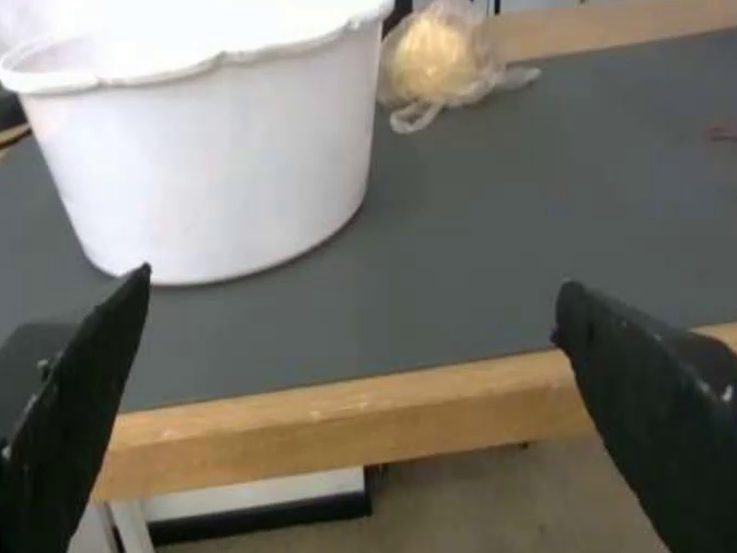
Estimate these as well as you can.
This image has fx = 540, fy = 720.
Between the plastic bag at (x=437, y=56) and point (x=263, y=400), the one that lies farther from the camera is the plastic bag at (x=437, y=56).
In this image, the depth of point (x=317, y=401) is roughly 21cm.
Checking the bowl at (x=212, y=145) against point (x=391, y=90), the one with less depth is the bowl at (x=212, y=145).
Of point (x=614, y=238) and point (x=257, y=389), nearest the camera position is point (x=257, y=389).
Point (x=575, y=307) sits 12cm from the camera.
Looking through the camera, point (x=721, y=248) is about 28cm away.
